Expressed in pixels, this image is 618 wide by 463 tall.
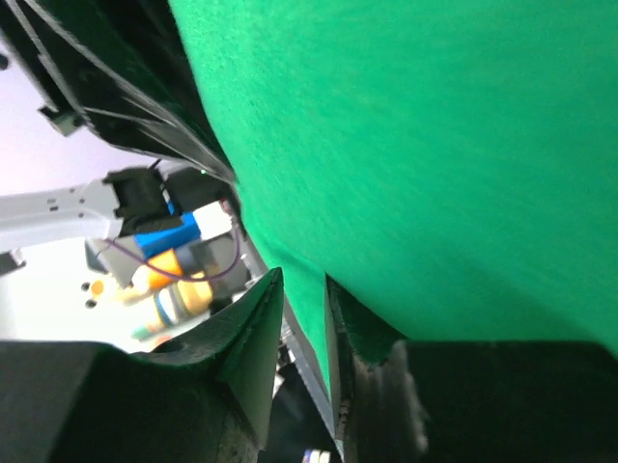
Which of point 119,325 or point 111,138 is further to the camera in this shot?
point 119,325

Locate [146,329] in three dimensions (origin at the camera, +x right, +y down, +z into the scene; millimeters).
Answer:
(-1351, 791, 2989)

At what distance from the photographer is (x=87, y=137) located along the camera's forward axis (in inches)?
28.52

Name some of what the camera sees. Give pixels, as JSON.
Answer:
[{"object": "green cloth", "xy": [435, 145]}]

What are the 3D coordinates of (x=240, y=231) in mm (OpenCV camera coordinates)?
(-105, 2, 524)

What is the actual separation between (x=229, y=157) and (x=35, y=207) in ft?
1.20

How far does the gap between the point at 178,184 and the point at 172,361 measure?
0.49m

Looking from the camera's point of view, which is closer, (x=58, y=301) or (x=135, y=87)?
(x=135, y=87)

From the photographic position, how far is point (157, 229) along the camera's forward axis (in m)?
0.51

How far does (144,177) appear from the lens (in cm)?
51.2

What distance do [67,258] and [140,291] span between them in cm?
59.3

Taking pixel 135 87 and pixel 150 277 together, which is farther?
pixel 150 277

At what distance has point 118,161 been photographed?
0.80m

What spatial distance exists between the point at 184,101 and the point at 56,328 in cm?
339.8

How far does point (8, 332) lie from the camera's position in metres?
2.70

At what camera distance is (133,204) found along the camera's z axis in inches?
19.05

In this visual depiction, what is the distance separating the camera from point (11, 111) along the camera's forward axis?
632 mm

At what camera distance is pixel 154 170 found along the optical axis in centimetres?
52.9
